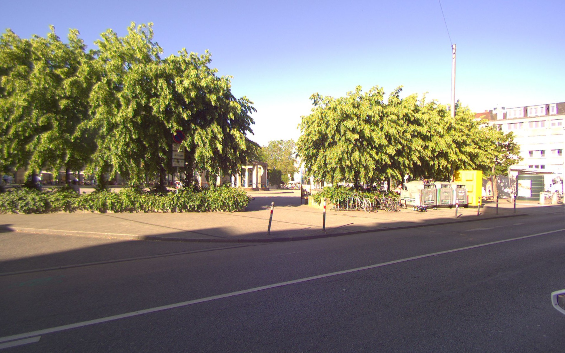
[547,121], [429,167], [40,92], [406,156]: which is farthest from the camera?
[547,121]

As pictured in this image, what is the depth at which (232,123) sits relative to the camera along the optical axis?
47.7ft

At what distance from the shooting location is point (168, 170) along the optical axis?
1447 centimetres

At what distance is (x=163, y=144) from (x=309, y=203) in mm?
8824

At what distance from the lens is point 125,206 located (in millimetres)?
13010

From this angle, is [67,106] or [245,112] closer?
[67,106]

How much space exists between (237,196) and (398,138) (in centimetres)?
976

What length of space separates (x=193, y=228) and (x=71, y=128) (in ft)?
23.7

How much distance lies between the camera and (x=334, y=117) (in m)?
15.7

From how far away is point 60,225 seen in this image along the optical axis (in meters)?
9.11

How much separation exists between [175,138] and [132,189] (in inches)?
118

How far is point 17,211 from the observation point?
1197 centimetres

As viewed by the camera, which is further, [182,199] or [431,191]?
[431,191]

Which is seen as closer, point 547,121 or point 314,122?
point 314,122

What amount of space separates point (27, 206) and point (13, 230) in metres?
4.21

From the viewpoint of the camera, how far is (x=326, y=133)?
1603 centimetres

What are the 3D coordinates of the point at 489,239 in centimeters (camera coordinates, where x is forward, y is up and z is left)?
(783, -157, -554)

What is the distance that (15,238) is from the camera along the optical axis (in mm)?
7483

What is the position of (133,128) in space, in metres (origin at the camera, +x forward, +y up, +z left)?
(11.81, 1.98, 6.15)

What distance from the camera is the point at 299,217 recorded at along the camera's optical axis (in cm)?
1230

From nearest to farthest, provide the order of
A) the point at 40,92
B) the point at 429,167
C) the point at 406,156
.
the point at 40,92
the point at 406,156
the point at 429,167

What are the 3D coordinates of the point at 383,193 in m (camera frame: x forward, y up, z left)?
(17.39, -0.85, -5.95)

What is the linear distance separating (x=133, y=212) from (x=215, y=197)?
3.53 m
